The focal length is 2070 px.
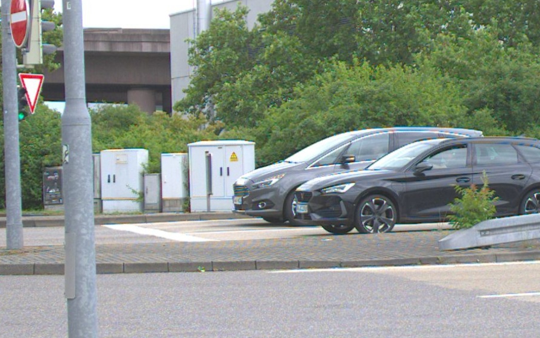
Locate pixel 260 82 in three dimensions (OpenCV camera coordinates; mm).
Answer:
(-361, -3288, 79480)

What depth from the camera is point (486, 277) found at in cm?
2222

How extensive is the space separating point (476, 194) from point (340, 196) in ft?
18.5

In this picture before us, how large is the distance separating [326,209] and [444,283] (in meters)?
9.84

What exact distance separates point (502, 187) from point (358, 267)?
2443 mm

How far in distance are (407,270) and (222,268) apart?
6.93ft

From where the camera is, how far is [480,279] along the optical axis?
21.8 m

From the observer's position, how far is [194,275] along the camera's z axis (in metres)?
23.1

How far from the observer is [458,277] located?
877 inches

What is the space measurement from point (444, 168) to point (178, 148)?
22.6m

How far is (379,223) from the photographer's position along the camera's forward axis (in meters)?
30.6

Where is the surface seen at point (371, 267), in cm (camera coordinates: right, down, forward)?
(117, 113, 2387)

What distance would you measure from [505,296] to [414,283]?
1.57 m

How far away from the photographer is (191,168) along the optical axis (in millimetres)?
51468

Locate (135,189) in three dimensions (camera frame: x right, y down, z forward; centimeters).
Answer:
(-338, 51, 5230)

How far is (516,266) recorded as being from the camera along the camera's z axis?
947 inches

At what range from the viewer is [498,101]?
53.4 metres

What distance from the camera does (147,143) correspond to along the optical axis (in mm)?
53350
